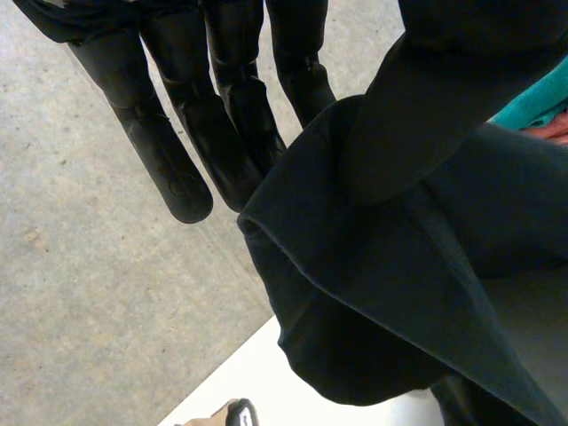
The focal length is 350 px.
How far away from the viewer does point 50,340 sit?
59.8 cm

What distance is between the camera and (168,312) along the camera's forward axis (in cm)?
67.6

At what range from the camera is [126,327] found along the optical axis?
64.5cm

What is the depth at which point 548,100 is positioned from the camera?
0.546m

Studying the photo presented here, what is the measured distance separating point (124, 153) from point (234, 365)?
1.503ft

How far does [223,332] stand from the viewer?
713 millimetres

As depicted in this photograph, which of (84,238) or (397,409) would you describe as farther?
(84,238)

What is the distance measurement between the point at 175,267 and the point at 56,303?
20.9 cm

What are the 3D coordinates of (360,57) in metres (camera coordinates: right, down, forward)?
(0.199, -0.417, 0.909)

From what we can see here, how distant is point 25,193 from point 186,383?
45.7 cm

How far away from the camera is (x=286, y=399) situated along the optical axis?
1.521 feet

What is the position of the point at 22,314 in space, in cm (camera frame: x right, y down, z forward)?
(-44.5, 16.8, 58.6)

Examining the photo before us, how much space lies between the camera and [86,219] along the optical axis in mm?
636

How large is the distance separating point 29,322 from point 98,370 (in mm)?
142

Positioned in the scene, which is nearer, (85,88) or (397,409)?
(397,409)

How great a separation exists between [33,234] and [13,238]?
0.028 m

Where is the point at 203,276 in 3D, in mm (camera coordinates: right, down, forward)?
(-165, 123, 708)

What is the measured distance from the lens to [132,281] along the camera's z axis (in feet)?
2.153

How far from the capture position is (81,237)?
629mm

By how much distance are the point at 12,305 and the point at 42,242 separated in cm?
11.2
